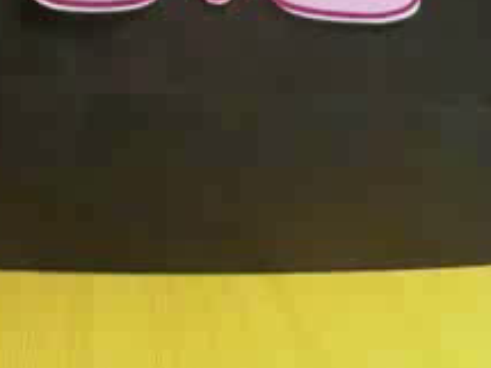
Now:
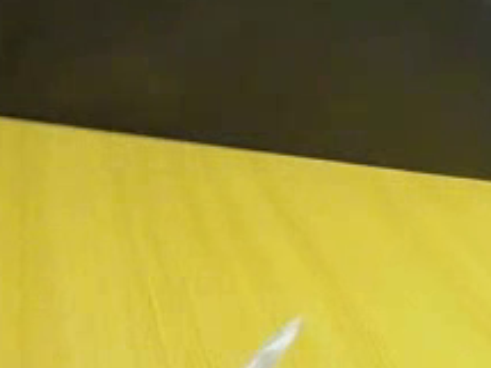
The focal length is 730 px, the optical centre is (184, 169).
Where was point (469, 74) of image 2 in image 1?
[446, 177]
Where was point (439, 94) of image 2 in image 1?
[425, 200]
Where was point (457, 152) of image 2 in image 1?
[461, 245]
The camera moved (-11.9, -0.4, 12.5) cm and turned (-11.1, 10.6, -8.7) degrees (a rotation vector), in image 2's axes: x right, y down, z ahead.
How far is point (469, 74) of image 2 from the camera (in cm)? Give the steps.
In image 1: (446, 177)
Lens distortion: too large to triangulate
Depth by eye ≈ 62.8 cm
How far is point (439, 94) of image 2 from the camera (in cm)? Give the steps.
In image 1: (425, 200)
Lens distortion: too large to triangulate
Depth by eye ≈ 64.0 cm
